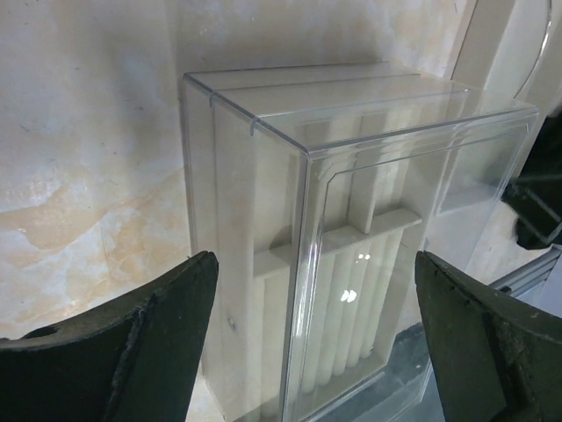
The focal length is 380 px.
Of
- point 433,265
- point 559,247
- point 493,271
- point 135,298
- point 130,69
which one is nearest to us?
point 135,298

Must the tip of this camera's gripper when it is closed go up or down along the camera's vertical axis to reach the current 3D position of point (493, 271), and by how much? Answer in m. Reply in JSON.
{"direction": "down", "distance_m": 0.075}

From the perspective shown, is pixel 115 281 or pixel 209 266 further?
pixel 115 281

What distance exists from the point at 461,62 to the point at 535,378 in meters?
0.282

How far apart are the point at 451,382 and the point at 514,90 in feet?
1.125

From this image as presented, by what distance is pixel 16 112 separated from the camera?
0.510 feet

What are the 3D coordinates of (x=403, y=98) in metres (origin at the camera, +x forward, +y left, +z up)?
(0.177, -0.059, 0.054)

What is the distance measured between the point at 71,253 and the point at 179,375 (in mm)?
114

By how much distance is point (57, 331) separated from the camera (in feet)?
0.258

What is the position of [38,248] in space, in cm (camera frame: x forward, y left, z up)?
(18.5, 11.2, -1.7)

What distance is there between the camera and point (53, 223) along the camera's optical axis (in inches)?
7.20

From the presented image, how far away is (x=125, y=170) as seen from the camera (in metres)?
0.188

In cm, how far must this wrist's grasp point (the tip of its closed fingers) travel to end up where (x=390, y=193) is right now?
10.5

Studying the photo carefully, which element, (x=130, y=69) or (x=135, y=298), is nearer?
(x=135, y=298)

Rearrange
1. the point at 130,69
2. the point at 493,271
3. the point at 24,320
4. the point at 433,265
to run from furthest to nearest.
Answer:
the point at 493,271 > the point at 24,320 > the point at 130,69 > the point at 433,265

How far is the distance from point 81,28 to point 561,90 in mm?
476

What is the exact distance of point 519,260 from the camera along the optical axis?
610 millimetres

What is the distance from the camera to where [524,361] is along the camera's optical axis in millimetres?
67

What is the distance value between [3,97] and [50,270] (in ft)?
0.272

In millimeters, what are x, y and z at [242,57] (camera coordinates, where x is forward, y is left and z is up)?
(192, 19, 77)

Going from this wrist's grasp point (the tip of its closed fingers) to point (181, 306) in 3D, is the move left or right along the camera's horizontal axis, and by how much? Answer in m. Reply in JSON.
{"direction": "left", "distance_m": 0.042}

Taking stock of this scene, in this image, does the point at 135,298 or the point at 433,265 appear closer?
the point at 135,298

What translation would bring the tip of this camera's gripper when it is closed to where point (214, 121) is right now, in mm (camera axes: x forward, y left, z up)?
(8, 40, 55)

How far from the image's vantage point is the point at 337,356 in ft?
0.923

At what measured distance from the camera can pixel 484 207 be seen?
0.234 metres

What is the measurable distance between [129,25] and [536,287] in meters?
0.882

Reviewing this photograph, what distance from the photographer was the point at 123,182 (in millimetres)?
191
